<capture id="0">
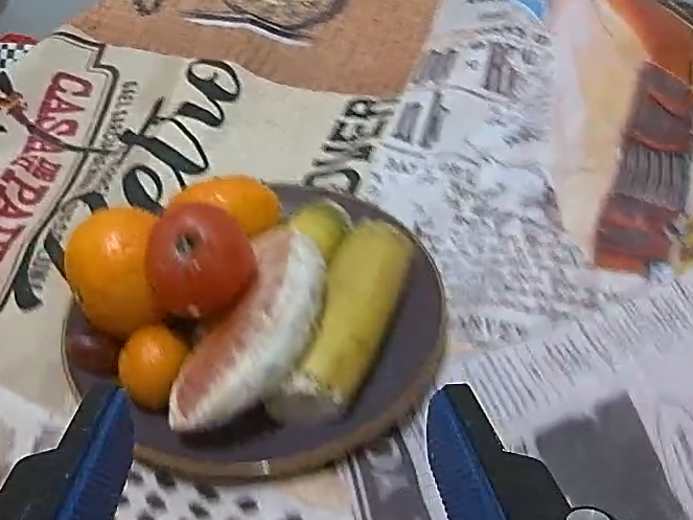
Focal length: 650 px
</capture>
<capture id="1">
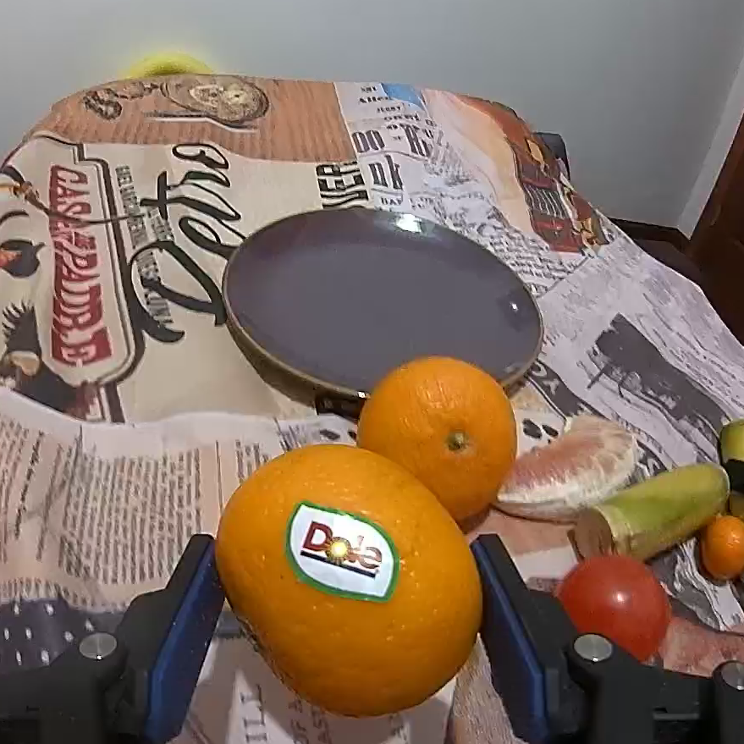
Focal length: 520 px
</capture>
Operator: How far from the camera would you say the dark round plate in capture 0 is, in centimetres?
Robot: 28.5 centimeters
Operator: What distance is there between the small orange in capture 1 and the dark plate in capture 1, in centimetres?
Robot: 24.9 centimeters
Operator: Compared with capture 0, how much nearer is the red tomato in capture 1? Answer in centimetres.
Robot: 10.8 centimeters
